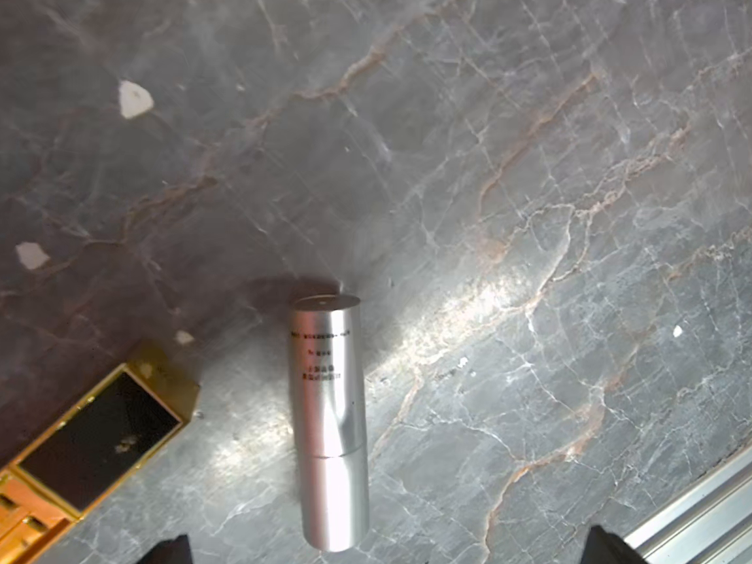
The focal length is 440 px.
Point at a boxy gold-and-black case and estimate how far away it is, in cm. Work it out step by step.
Position in the image: (50, 477)
Edge pixels: (20, 454), (78, 519)
Apparent size = √((78 - 20)² + (519 - 454)²) = 87 px
True size ≈ 2.2 cm
Depth = focal length × true size / apparent size = 440 × 2.2 / 87 = 11.1 cm
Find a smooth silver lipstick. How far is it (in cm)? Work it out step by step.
Position in the image: (328, 421)
Edge pixels: (292, 422), (365, 418)
Apparent size = √((365 - 292)² + (422 - 418)²) = 73 px
True size ≈ 2.3 cm
Depth = focal length × true size / apparent size = 440 × 2.3 / 73 = 13.9 cm
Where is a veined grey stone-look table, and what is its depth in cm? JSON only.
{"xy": [580, 192], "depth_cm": 16.4}
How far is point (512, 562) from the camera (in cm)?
19.5
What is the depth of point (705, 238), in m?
0.19
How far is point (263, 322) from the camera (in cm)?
14.2
